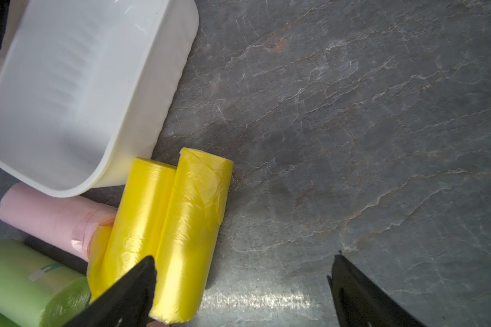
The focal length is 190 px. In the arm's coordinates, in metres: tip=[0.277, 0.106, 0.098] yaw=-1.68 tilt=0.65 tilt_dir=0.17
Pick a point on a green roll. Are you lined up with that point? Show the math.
Green roll: at (27, 285)
Spot straight below the gripper: (260, 233)
Error right in the image ≈ -0.227 m
Error up in the image ≈ -0.049 m
Image right, in the arm's axes = (cos(yaw), sin(yaw)) = (cos(-1.68), sin(-1.68)) = (-0.109, -0.994)
Image up, in the arm's axes = (-sin(yaw), cos(yaw)) = (0.994, -0.109)
Move = error right × image right + error up × image up = -0.227 × (-0.109, -0.994) + (-0.049) × (0.994, -0.109) = (-0.024, 0.231) m
Target = tip + move = (0.277, 0.106) + (-0.024, 0.231) = (0.253, 0.337) m
Length of the move = √((-0.024)² + 0.231²) = 0.232 m
Lined up (within 0.02 m)? 0.232 ≥ 0.02, so no
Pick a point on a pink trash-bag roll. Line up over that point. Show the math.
Pink trash-bag roll: at (61, 221)
Spot straight below the gripper: (260, 233)
Error right in the image ≈ -0.176 m
Error up in the image ≈ 0.012 m
Image right, in the arm's axes = (cos(yaw), sin(yaw)) = (cos(-1.68), sin(-1.68)) = (-0.109, -0.994)
Image up, in the arm's axes = (-sin(yaw), cos(yaw)) = (0.994, -0.109)
Move = error right × image right + error up × image up = -0.176 × (-0.109, -0.994) + 0.012 × (0.994, -0.109) = (0.031, 0.174) m
Target = tip + move = (0.277, 0.106) + (0.031, 0.174) = (0.308, 0.280) m
Length of the move = √(0.031² + 0.174²) = 0.177 m
Lined up before moving (within 0.02 m)? 0.177 ≥ 0.02, so no
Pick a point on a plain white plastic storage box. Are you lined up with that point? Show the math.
Plain white plastic storage box: at (86, 86)
Spot straight below the gripper: (260, 233)
Error right in the image ≈ -0.227 m
Error up in the image ≈ 0.165 m
Image right, in the arm's axes = (cos(yaw), sin(yaw)) = (cos(-1.68), sin(-1.68)) = (-0.109, -0.994)
Image up, in the arm's axes = (-sin(yaw), cos(yaw)) = (0.994, -0.109)
Move = error right × image right + error up × image up = -0.227 × (-0.109, -0.994) + 0.165 × (0.994, -0.109) = (0.189, 0.208) m
Target = tip + move = (0.277, 0.106) + (0.189, 0.208) = (0.466, 0.314) m
Length of the move = √(0.189² + 0.208²) = 0.281 m
Lined up (within 0.02 m)? 0.281 ≥ 0.02, so no
